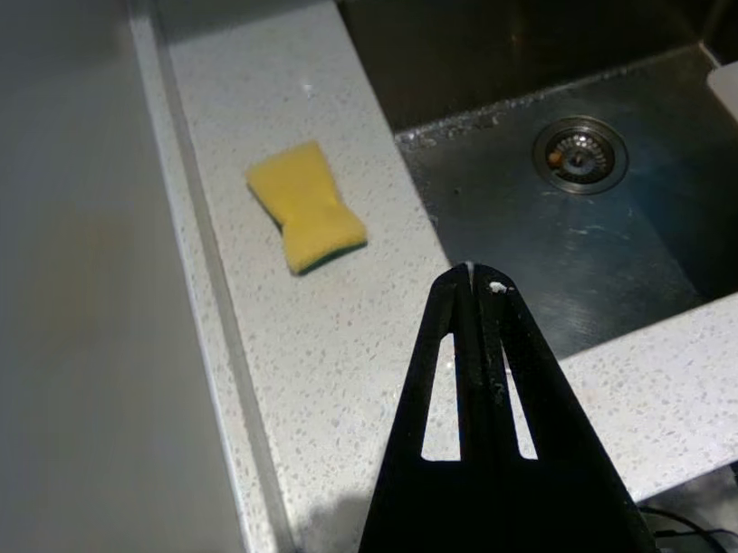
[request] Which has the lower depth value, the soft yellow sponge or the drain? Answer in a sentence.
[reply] That's the soft yellow sponge.
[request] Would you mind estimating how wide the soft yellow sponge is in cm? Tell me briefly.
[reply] roughly 4.7 cm
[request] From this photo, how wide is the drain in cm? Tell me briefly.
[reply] Probably around 11.8 cm.
